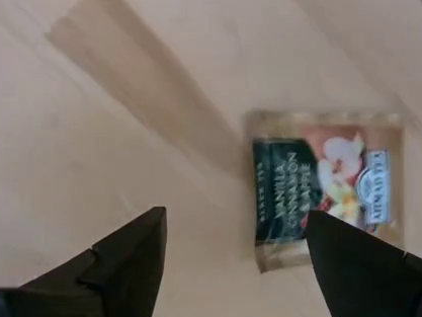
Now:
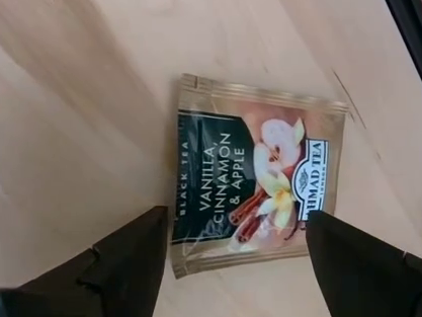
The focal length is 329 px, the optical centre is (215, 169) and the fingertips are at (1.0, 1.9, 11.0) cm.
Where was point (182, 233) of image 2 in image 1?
[263, 236]
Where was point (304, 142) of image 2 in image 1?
[364, 154]
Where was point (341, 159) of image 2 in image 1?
[404, 166]
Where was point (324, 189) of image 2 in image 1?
[389, 194]
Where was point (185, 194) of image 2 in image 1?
[263, 204]
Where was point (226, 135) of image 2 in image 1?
[293, 153]
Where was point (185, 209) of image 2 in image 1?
[264, 216]
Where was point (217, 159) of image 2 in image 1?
[287, 174]
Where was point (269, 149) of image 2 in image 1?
[332, 163]
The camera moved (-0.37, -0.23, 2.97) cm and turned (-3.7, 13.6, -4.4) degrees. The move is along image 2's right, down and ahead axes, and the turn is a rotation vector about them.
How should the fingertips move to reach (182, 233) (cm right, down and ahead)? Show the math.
In image 1: (263, 236)
Lens distortion: small
Corrected for the turn = (263, 236) rotated by (3.7, -13.6, 4.4) degrees = (180, 214)
Shift in y = 214 − 233 = -19 px
Pixels from centre = 214 − 169 = 45 px
Depth = (focal length × move down − pixels from centre × move ahead) ÷ shift = (329 × (-0.23) − 45 × 2.97) ÷ (-19) = (-75.67 − 133.65) ÷ (-19) = -209.32 ÷ (-19) = 11.0 cm
Right of the camera = (x − centre x) × depth ÷ focal length = (182 − 215) × 11.0 ÷ 329 = -1.1 cm
Down from the camera = (y − centre y) × depth ÷ focal length = (233 − 169) × 11.0 ÷ 329 = 2.1 cm
From the fingertips = (right, down, depth) − fingertips = (-1.1, 2.1, 11.0) − (1.0, 1.9, 11.0) = (-2.1, 0.2, 0.0) cm
Between the fingers? maybe
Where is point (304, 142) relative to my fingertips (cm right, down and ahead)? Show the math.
In image 1: (364, 154)
Lens distortion: small
Corrected for the turn = (364, 154) rotated by (3.7, -13.6, 4.4) degrees = (279, 142)
Shift in x = 279 − 304 = -25 px
Pixels from centre = 279 − 215 = 64 px
Depth = (focal length × move right − pixels from centre × move ahead) ÷ shift = (329 × (-0.37) − 64 × 2.97) ÷ (-25) = (-121.73 − 190.08) ÷ (-25) = -311.81 ÷ (-25) = 12.5 cm
Right of the camera = (x − centre x) × depth ÷ focal length = (304 − 215) × 12.5 ÷ 329 = 3.4 cm
Down from the camera = (y − centre y) × depth ÷ focal length = (142 − 169) × 12.5 ÷ 329 = -1.0 cm
From the fingertips = (right, down, depth) − fingertips = (3.4, -1.0, 12.5) − (1.0, 1.9, 11.0) = (2.4, -2.9, 1.5) cm
Between the fingers? no
